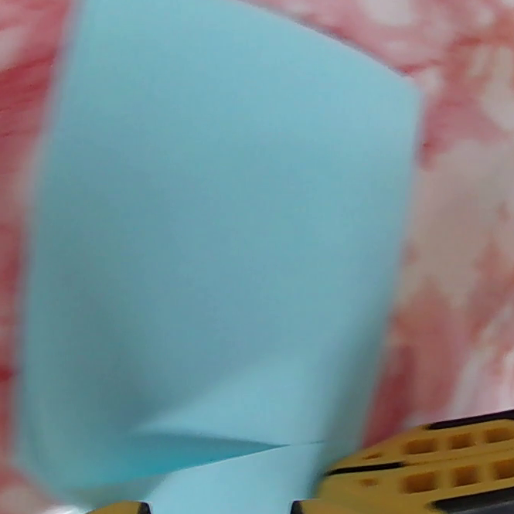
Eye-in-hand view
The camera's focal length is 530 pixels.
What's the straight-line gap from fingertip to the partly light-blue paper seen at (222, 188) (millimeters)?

66

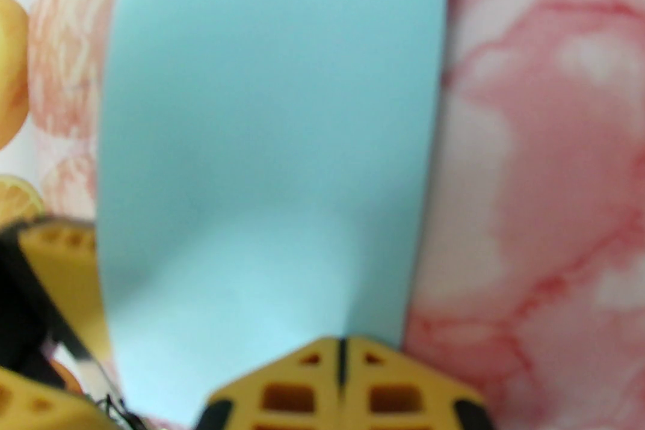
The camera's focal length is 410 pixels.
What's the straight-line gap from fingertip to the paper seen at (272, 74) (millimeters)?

70

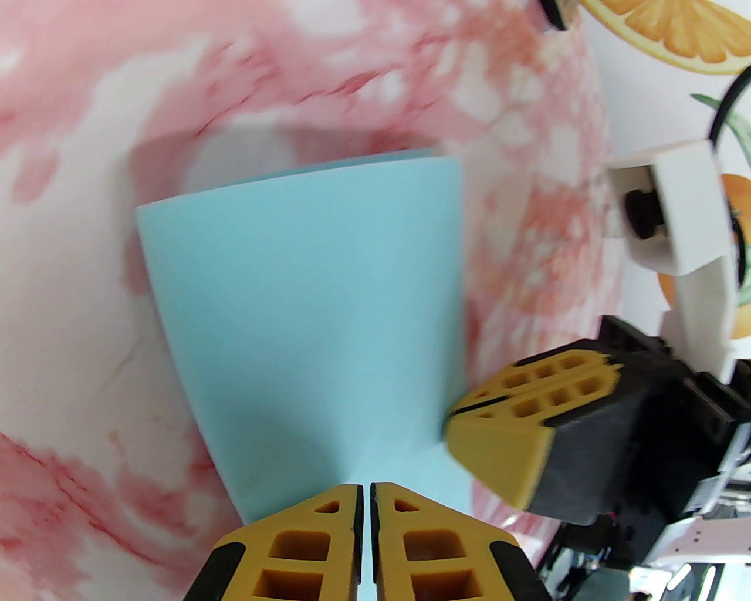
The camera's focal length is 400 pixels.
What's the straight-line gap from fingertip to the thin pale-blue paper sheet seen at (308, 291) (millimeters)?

50

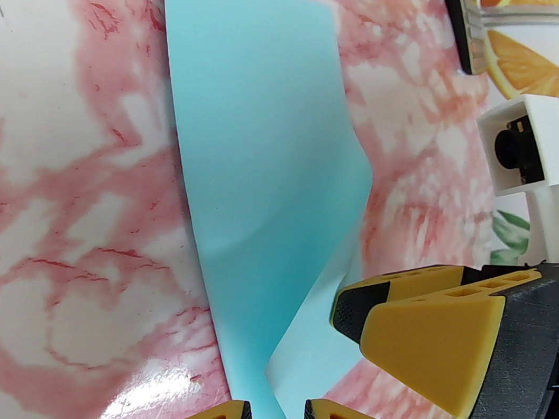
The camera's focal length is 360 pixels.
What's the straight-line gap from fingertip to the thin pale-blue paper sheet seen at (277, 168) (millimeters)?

83

